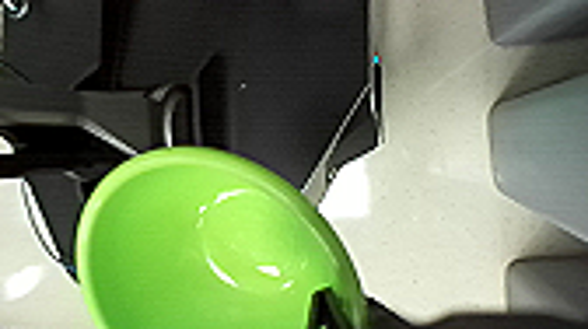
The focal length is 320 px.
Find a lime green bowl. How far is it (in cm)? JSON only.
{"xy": [211, 250], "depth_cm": 16.7}
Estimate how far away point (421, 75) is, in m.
0.672
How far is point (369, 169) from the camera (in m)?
0.718
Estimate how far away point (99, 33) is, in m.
0.512
